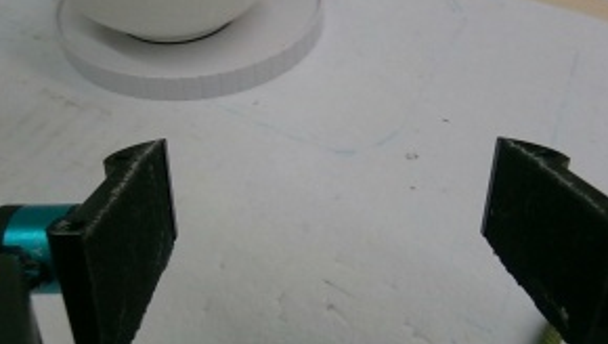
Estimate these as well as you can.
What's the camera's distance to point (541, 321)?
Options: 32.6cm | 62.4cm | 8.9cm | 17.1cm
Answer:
17.1cm
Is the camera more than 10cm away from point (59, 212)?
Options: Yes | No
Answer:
No
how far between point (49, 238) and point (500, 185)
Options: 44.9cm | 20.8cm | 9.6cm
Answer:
9.6cm
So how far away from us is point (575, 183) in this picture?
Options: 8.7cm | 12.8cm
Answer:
8.7cm
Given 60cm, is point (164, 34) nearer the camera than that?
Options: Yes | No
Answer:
Yes
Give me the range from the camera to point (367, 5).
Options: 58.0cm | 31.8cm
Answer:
31.8cm
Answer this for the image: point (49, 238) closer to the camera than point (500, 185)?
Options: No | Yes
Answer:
Yes
